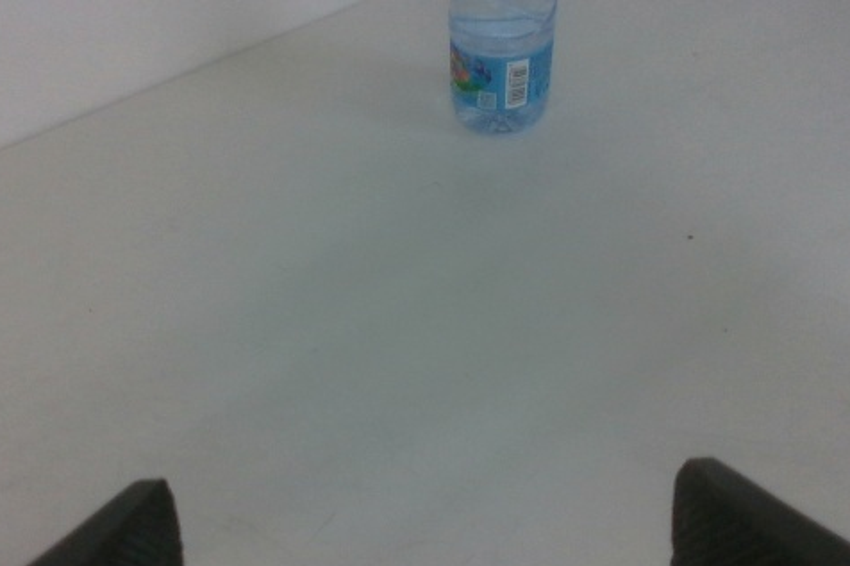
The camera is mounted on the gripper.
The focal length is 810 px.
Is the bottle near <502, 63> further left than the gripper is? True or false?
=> False
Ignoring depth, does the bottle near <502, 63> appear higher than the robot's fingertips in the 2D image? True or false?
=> True
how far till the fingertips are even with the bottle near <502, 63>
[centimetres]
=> ~41.3 cm
